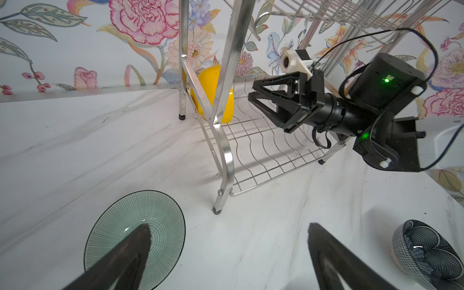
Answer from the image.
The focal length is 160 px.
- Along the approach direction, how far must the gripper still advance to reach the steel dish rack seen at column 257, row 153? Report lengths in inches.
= 11.3
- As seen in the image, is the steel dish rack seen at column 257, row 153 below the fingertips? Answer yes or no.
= no
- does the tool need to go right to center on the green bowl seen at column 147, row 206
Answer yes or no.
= no
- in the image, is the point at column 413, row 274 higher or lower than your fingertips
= lower
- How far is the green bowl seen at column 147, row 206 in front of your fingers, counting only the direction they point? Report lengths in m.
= 0.119
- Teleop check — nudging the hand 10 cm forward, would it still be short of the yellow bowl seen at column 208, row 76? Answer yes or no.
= yes
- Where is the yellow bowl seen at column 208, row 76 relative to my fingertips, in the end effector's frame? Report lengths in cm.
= left by 3.4; up by 5.2; forward by 25.3
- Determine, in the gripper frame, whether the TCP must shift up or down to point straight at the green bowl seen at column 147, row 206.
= down
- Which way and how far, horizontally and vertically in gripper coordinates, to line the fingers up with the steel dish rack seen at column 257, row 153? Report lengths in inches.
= right by 2.8; down by 4.7
